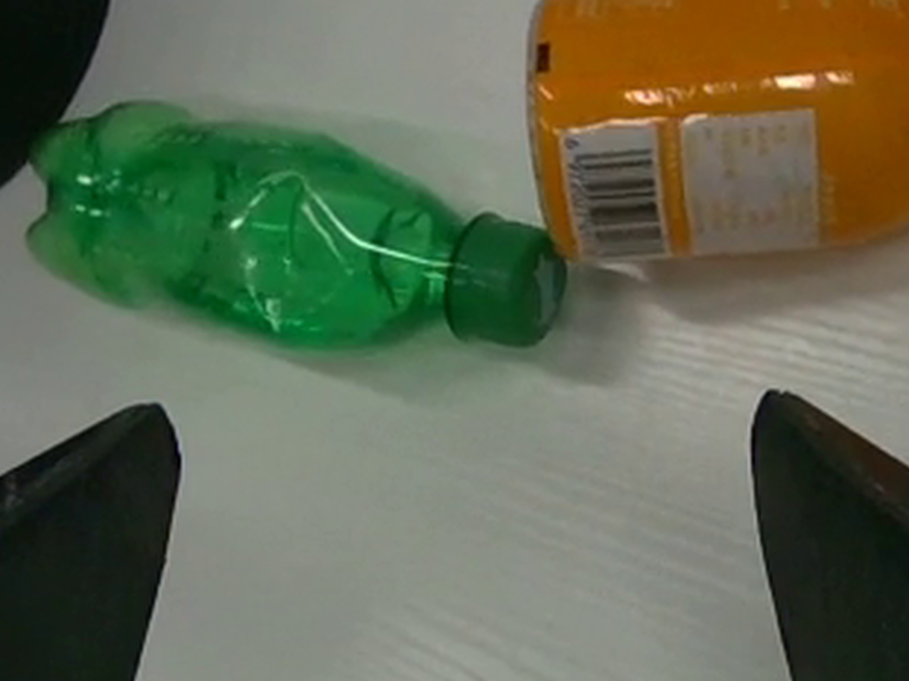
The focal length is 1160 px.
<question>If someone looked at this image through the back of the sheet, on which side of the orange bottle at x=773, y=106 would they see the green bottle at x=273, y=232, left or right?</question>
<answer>right</answer>
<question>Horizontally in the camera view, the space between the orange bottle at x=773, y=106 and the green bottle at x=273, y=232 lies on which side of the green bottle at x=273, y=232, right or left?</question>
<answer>right</answer>
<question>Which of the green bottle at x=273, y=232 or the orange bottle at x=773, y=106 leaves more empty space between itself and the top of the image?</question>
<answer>the green bottle</answer>
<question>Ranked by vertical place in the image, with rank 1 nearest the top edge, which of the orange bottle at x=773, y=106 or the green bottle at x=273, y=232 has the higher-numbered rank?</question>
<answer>the green bottle</answer>
